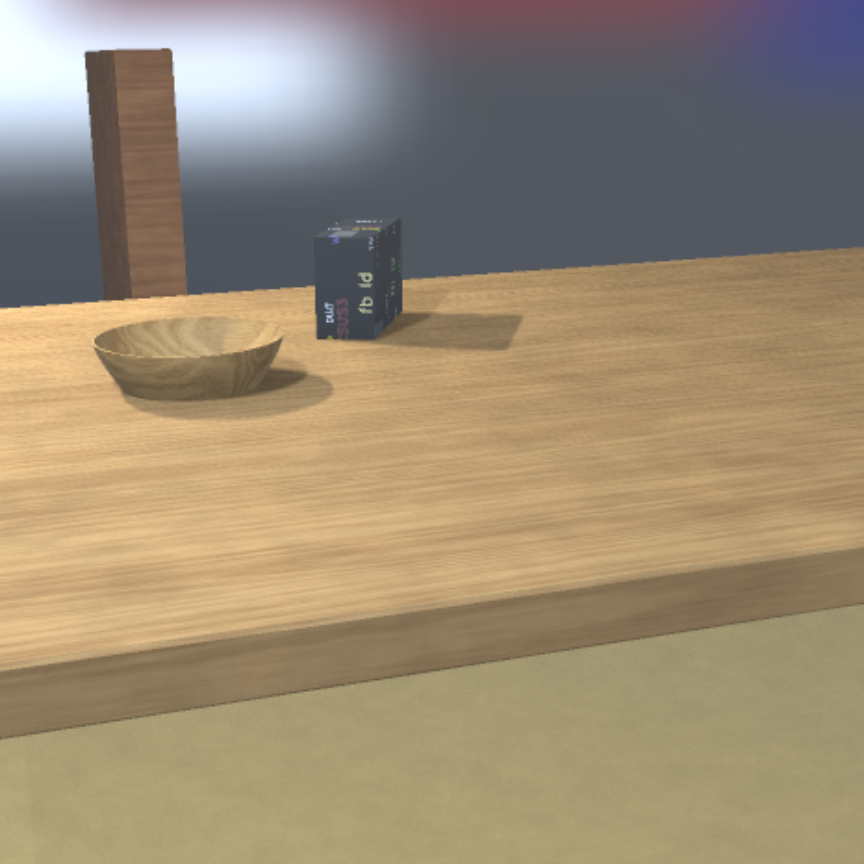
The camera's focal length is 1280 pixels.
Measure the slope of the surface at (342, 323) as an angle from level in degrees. 90°
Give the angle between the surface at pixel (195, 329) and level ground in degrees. 67°
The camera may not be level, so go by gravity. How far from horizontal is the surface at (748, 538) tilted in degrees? 0°
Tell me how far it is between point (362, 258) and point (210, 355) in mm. 200 mm
